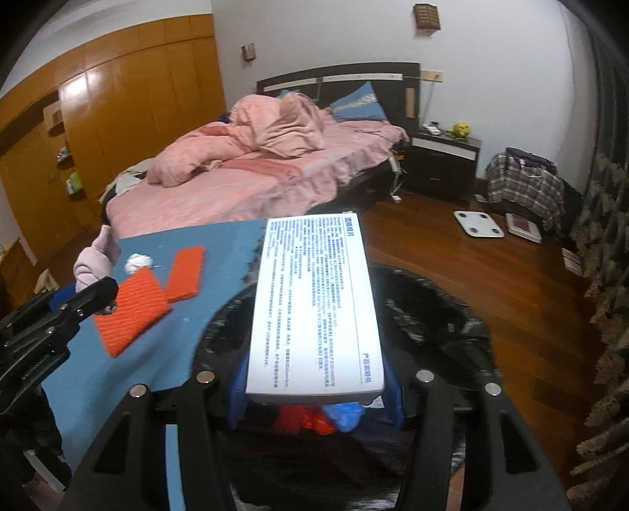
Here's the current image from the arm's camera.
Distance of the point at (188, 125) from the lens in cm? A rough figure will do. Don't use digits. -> Two hundred sixty-one centimetres
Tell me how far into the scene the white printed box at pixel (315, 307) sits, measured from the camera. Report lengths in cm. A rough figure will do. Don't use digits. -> Eleven centimetres
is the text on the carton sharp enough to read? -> Not really, the print shows as lines of characters but most of it is too small and soft to read reliably.
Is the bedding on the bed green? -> No, the bedding is mostly pink.
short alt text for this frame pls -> Gripper holding printed box over bin in bedroom
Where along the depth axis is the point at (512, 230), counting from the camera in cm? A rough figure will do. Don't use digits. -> One hundred sixteen centimetres
